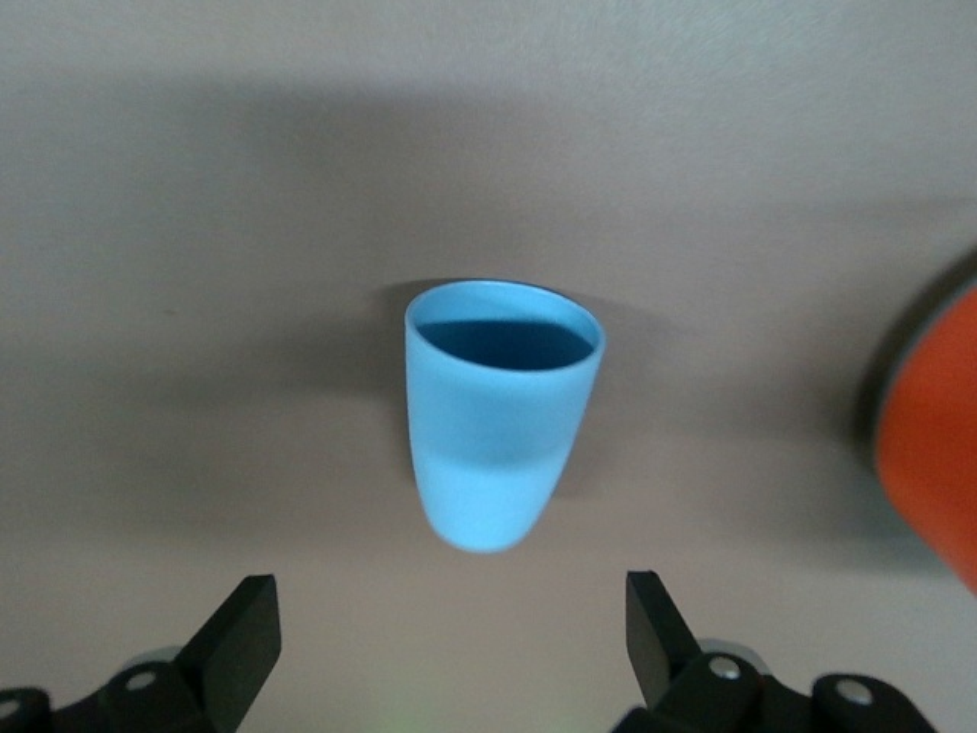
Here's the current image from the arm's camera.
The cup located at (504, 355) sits 5 inches from the gripper's fingertips.
